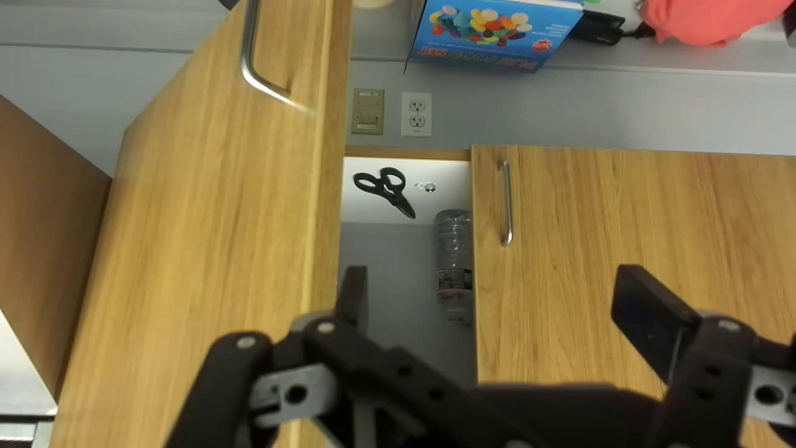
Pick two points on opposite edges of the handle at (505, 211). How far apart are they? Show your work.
Real span ≈ 11.2 cm
Endpoints: (504, 160), (507, 245)
Span in pixels = √((507 - 504)² + (245 - 160)²) = 85 px
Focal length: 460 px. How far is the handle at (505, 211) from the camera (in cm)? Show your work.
Distance from the camera = focal length × real span / span in pixels = 460 × 11.2 / 85 = 60.6 cm
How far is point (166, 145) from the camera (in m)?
0.435
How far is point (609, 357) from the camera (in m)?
0.519
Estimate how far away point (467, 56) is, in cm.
94.5
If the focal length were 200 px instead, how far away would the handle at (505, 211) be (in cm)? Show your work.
Distance from the camera = focal length × real span / span in pixels = 200 × 11.2 / 85 = 26.4 cm
